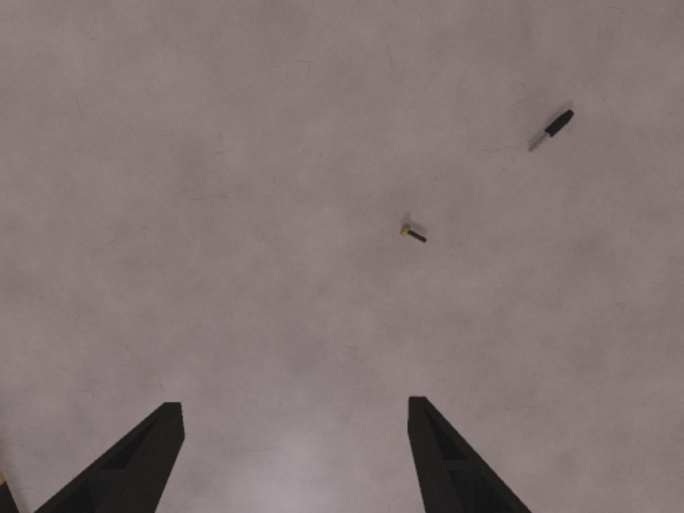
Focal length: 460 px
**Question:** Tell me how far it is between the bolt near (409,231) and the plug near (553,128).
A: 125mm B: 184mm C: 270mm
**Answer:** A

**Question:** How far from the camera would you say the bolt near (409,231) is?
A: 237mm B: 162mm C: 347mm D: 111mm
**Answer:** C

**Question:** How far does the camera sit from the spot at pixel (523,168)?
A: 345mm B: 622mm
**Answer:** A

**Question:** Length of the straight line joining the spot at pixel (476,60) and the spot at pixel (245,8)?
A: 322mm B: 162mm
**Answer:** B

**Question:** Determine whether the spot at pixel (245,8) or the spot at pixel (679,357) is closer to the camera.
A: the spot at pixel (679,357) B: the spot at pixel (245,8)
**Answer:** B

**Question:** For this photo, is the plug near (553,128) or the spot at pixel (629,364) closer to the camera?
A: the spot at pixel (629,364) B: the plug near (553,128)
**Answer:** B

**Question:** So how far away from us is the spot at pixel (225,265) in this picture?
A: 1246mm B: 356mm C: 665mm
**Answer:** B

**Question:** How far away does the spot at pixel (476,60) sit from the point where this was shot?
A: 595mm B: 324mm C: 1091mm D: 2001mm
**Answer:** B

